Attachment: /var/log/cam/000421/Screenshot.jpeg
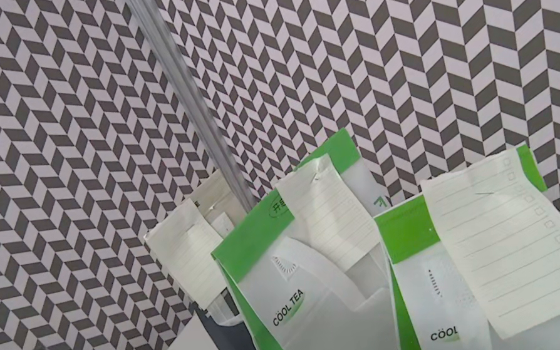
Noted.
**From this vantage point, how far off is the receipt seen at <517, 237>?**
Roughly 11.5 inches

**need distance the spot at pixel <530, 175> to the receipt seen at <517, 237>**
Roughly 1.8 inches

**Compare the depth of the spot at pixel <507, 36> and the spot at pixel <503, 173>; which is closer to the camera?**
The spot at pixel <503, 173>

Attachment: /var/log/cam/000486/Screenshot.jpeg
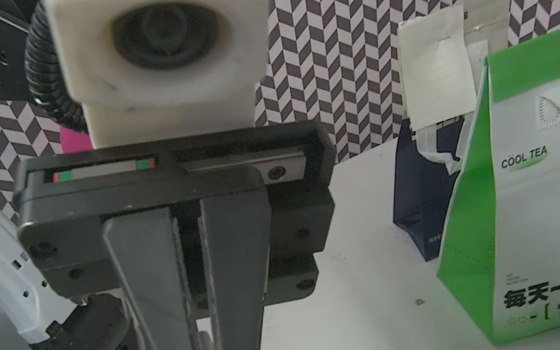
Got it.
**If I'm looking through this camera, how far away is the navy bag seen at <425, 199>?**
Roughly 20.7 inches

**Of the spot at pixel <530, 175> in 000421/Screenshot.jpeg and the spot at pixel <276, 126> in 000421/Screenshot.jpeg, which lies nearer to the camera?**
The spot at pixel <530, 175> in 000421/Screenshot.jpeg

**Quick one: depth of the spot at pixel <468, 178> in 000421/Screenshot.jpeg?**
Roughly 11.9 inches

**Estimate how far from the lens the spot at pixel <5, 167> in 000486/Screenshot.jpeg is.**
Roughly 23.2 inches

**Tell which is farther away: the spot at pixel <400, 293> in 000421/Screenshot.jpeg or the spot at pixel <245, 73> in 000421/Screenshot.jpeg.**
The spot at pixel <245, 73> in 000421/Screenshot.jpeg

